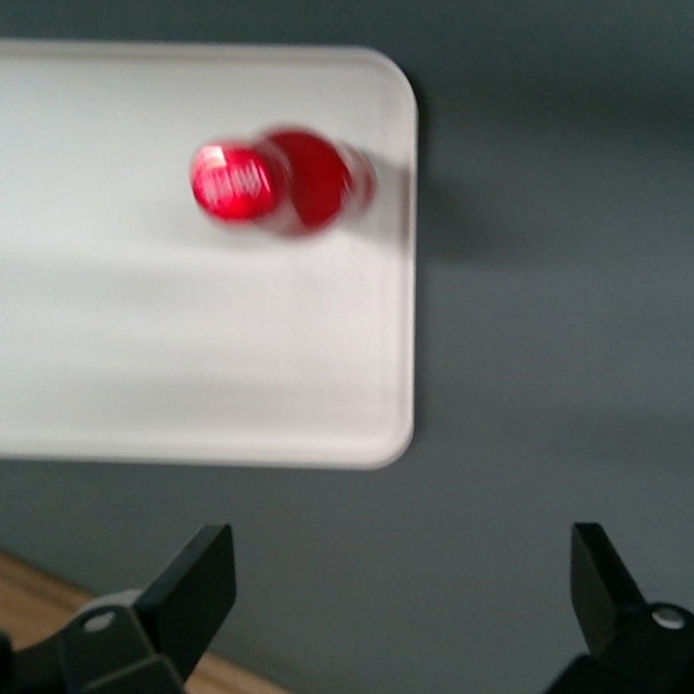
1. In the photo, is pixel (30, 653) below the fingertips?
yes
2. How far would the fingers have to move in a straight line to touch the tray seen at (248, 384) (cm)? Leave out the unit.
26.7
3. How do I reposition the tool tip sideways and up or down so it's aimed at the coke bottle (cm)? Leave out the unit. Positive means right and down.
[-4.7, -10.0]
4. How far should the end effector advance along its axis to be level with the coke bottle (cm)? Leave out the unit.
5.7
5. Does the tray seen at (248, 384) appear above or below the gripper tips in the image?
above
